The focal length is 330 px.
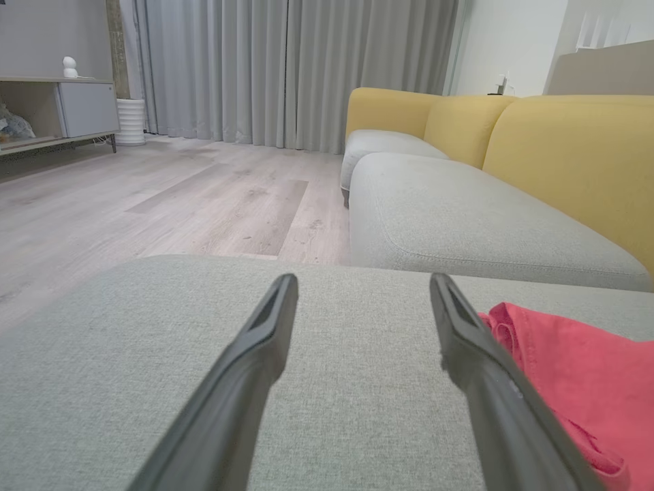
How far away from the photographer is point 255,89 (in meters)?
3.368

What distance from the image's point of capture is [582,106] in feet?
3.056

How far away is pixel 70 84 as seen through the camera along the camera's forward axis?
6.785 ft

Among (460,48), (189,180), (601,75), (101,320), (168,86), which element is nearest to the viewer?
(101,320)

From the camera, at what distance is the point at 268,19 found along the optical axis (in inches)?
123.19

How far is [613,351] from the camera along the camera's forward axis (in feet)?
0.643

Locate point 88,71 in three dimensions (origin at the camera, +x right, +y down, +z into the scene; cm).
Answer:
(-175.8, -128.1, 262.1)

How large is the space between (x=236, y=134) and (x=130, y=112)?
0.983 meters

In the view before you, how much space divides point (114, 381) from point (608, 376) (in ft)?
1.059

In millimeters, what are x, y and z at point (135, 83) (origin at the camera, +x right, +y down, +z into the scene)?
(-1766, -1502, 3288)

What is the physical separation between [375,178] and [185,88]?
10.049ft

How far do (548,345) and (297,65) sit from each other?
3574mm

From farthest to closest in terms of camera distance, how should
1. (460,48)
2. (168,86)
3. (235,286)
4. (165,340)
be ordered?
(168,86) > (460,48) > (235,286) > (165,340)

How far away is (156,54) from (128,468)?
3905 mm

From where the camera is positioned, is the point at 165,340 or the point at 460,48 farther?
the point at 460,48

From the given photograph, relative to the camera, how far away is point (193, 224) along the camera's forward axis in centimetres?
146.7

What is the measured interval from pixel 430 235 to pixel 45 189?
6.332 ft

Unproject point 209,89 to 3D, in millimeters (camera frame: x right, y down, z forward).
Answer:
(-1124, -1500, 3377)

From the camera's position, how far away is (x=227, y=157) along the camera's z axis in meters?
2.866

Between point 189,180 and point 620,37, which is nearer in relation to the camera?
point 620,37

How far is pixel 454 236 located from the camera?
1.954ft

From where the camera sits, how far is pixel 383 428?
19.5 centimetres

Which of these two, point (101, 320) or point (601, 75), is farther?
point (601, 75)
